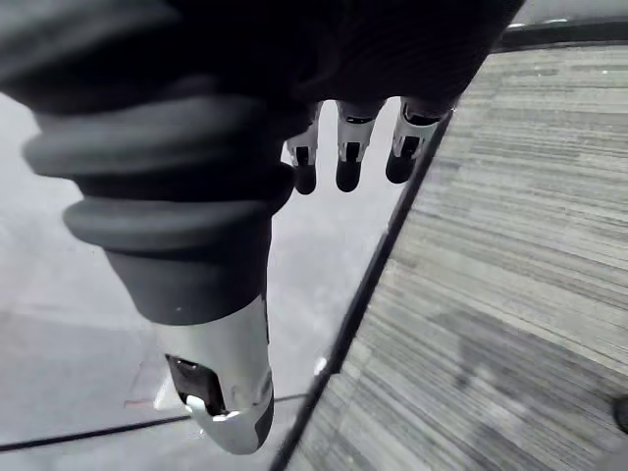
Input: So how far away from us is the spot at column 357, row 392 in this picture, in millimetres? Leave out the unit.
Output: 721
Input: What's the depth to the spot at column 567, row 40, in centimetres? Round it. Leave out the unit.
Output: 57
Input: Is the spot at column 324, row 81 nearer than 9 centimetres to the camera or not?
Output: yes
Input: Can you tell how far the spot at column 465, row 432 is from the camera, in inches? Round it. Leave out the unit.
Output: 22
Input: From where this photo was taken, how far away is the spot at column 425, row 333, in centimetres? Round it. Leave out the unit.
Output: 66
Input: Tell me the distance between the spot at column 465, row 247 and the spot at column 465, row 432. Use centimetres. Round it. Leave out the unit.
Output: 37
